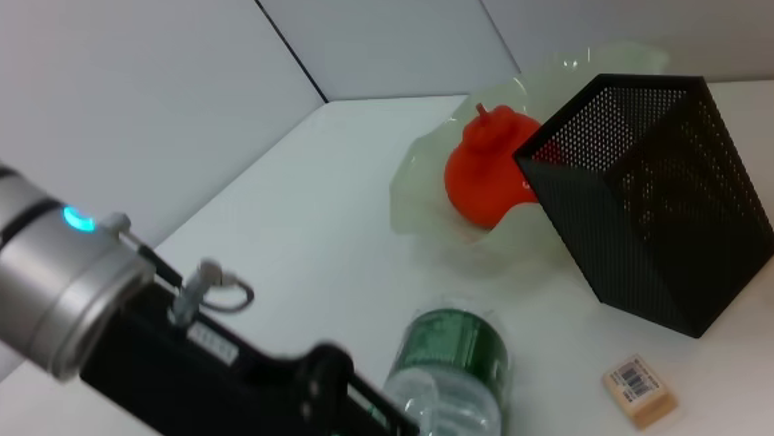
Does the eraser measure less than 1 cm in width?
Answer: Nope.
in this photo, which way does the orange at [491, 169] have to slide to end up at the eraser: right or left?
Answer: right
Along the horizontal axis of the image, is the eraser left or right of the bottle?
Answer: right
The orange at [491, 169] is the target. Does the bottle need to go farther from the camera or closer to it to reach it? Answer with one word.
Answer: farther
In the photo, compared with the orange at [491, 169], is the eraser down or up?
Answer: down
To be at the orange at [491, 169], must the eraser go farther from the camera or closer to it?
Answer: farther
If someone slid the orange at [491, 169] over to the bottle, would it travel up or down in the frame?
Answer: down
